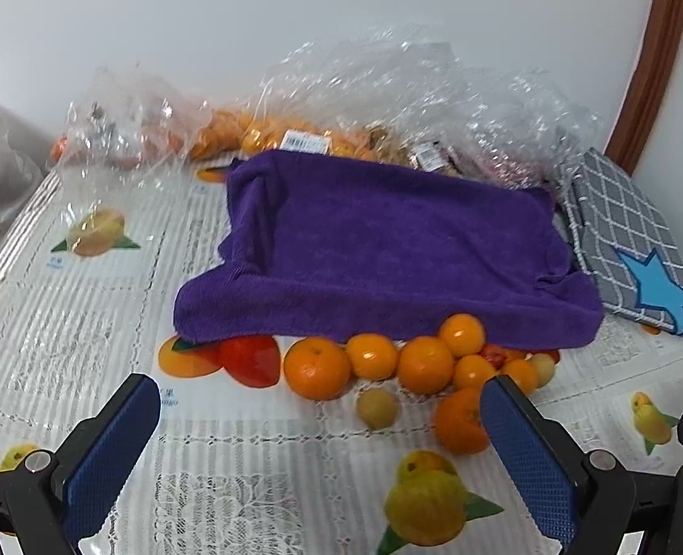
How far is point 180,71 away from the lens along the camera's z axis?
0.450 m

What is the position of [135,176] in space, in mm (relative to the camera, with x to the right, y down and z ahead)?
(-207, -101, 342)

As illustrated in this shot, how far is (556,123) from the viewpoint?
41.8 cm

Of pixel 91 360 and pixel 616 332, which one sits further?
pixel 616 332

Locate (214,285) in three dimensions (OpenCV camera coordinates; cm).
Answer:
(-8.4, 0.5, 25.0)

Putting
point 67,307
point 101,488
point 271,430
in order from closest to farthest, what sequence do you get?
point 101,488, point 271,430, point 67,307

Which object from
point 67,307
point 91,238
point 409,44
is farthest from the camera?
point 409,44

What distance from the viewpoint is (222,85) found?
0.475 metres

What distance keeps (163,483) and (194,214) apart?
9.99 inches

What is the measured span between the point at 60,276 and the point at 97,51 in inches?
14.38

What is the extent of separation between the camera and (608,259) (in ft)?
1.333

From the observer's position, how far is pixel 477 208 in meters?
0.438

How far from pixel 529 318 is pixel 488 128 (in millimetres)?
312

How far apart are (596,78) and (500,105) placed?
31.8 centimetres

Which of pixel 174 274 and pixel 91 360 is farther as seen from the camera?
pixel 174 274

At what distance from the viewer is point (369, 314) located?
27.2 cm

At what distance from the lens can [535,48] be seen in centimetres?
50.2

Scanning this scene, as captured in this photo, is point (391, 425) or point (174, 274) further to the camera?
point (174, 274)

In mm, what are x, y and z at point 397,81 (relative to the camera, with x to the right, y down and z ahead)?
(79, -263, 474)

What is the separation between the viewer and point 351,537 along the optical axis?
0.176 meters

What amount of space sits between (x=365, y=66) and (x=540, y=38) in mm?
321

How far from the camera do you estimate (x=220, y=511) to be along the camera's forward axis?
0.174 m

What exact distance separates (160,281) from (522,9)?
629 millimetres
